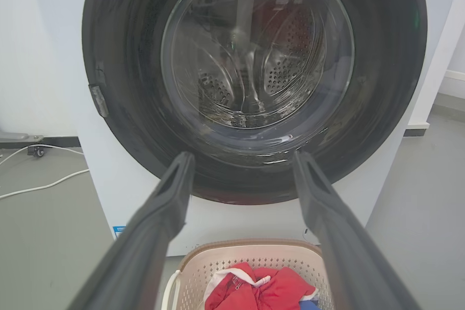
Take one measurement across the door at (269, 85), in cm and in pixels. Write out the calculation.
Real size ≈ 48.7 cm
Opposite edges: (88, 85), (417, 85)
Size in the image = 417 - 88 = 329 px
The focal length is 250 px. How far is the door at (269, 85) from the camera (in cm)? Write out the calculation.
Distance from the camera = focal length · real size / size in the image = 250 · 48.7 / 329 = 37.0 cm
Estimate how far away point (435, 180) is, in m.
0.953
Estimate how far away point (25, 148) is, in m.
1.004
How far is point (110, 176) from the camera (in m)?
0.464
